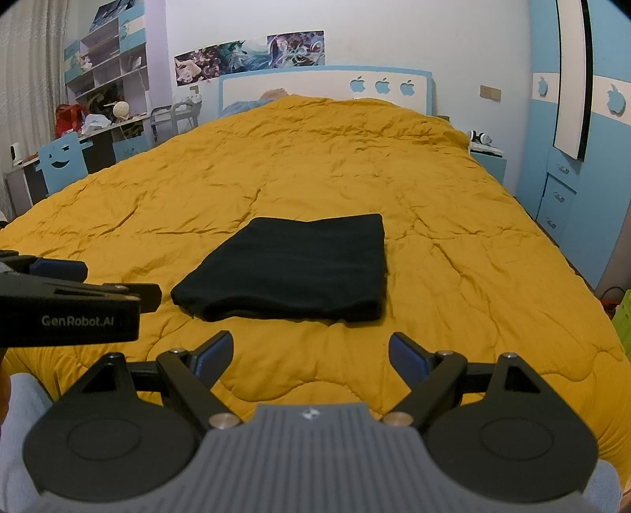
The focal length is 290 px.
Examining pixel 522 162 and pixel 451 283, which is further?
pixel 522 162

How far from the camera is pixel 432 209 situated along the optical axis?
1.913 feet

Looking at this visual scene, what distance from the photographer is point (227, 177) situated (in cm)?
84.5

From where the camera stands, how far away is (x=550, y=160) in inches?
53.94

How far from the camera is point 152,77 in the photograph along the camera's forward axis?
180.6cm

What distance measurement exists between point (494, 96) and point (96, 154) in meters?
3.293

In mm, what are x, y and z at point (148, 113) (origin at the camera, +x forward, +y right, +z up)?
(1810, -1272, 1179)

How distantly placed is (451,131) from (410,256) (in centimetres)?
124.3

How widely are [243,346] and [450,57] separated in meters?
2.256

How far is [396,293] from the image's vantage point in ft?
1.074

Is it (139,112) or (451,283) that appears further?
(139,112)

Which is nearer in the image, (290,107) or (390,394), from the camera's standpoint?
(390,394)

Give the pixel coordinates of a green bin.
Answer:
(623, 320)

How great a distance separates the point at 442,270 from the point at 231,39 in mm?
2391

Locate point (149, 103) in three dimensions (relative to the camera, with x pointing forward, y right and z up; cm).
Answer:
(189.7, -134.9, 134.2)

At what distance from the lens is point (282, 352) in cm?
25.3

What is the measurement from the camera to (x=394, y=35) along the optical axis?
1543 mm

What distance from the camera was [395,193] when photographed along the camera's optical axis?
66.9cm
